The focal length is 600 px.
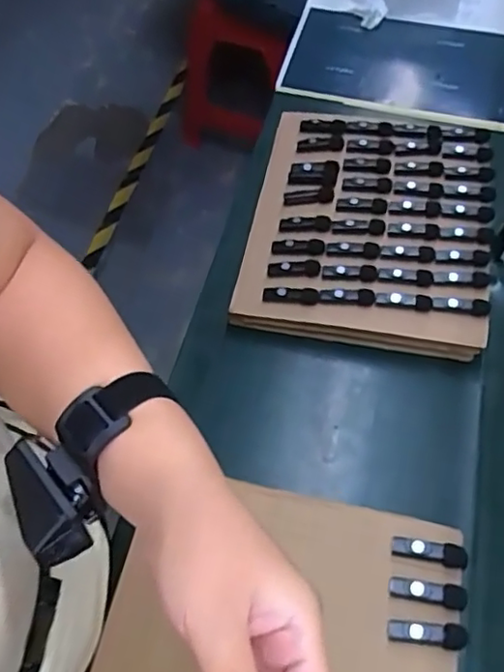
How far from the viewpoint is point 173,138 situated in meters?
1.97

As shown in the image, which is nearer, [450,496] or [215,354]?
[450,496]

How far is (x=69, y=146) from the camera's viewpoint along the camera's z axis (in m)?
1.95

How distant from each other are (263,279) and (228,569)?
0.49m

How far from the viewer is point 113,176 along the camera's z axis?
72.84 inches

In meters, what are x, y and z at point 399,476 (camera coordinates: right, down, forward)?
(0.162, 0.154, 0.666)

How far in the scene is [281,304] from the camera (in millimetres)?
715

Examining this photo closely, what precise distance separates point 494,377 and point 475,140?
13.41 inches

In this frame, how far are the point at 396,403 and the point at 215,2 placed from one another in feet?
4.08

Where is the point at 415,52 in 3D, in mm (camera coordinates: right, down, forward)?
(287, -498, 1014)

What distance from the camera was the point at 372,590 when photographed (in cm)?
53.7

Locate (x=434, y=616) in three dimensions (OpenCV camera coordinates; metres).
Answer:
(0.156, 0.239, 0.522)

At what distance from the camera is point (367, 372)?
728mm

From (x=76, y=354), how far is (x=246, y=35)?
137.2 cm

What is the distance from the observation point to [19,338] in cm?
36.5

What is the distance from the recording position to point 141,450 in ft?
1.06

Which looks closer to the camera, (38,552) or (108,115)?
(38,552)

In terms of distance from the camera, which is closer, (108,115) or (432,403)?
(432,403)

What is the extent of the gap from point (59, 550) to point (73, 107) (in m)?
1.95

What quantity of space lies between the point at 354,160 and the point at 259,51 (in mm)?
867

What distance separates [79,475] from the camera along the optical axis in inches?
13.44

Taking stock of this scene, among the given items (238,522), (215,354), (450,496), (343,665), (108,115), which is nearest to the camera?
(238,522)

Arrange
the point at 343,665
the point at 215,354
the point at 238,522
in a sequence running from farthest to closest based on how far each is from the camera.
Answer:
the point at 215,354, the point at 343,665, the point at 238,522
